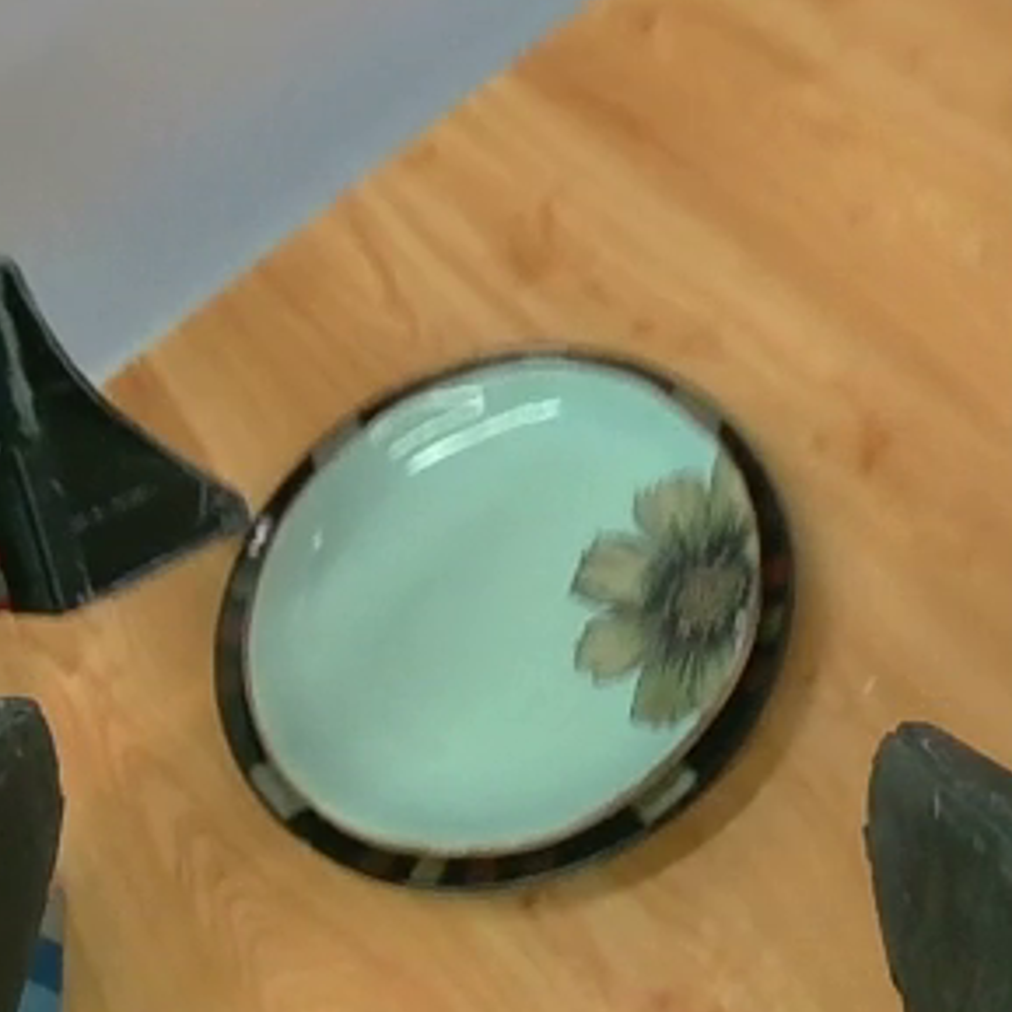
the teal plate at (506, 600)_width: 0.221 meters.
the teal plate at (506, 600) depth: 0.569 meters.
